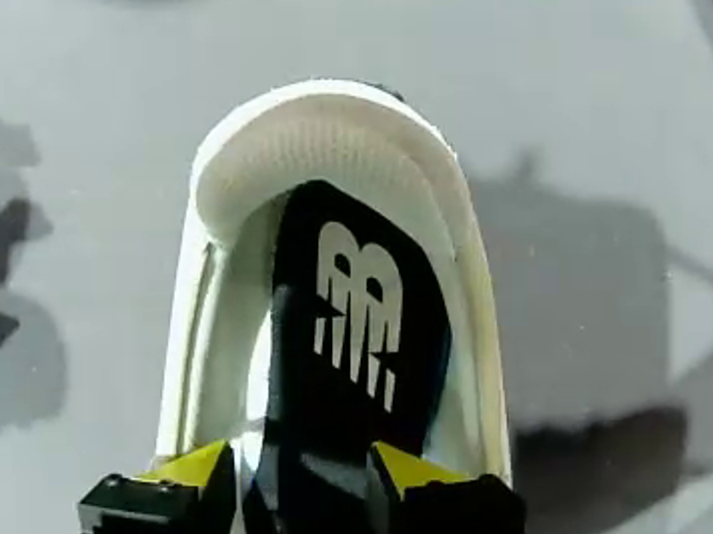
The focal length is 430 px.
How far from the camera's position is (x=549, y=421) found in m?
0.182

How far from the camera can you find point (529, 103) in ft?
0.604

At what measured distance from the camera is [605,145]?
0.184 metres

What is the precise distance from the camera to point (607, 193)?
0.184 m

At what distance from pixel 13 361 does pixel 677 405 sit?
381mm

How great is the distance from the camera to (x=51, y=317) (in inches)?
7.00

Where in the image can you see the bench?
[655,113]

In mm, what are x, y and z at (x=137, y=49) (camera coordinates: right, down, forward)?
(-112, -118, 181)

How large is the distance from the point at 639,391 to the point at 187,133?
26.3 centimetres

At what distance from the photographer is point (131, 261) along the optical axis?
0.179 m

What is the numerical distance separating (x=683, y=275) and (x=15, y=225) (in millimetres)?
371

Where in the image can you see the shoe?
[209, 317]

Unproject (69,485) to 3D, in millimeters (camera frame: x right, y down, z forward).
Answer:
(-161, 123, 176)

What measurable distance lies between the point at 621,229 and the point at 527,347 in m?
0.079

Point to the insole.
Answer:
(351, 317)

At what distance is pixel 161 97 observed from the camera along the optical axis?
0.181 metres

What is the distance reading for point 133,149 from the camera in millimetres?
180
